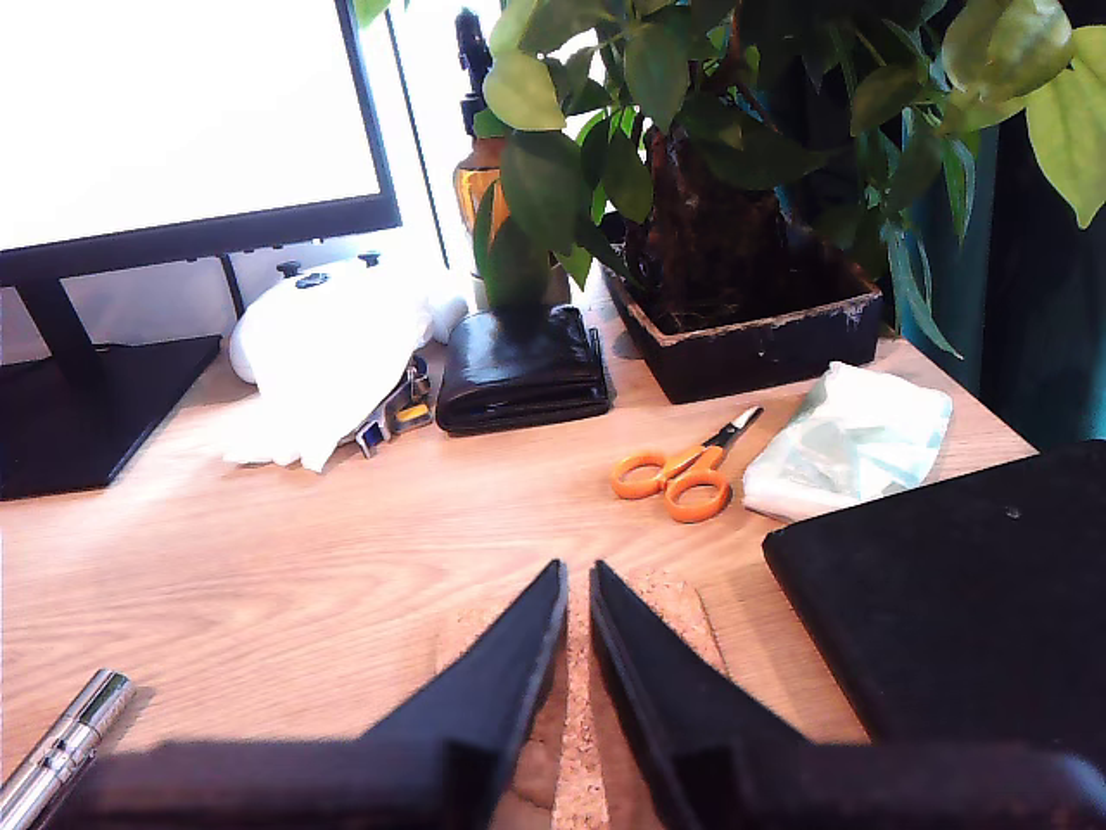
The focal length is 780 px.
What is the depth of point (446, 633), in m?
0.304
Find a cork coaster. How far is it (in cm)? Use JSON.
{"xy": [578, 778], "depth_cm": 24.3}
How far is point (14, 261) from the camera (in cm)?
40.9
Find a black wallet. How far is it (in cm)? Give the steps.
Location: (524, 367)
Edges: (442, 377), (600, 356)
Size in the image = sqrt((600 - 442)^2 + (377 - 356)^2) = 159 px
Real size: about 9.0 cm
Distance = focal length * real size / size in the image = 780 * 9.0 / 159 = 44.2 cm
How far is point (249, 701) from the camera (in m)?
0.292
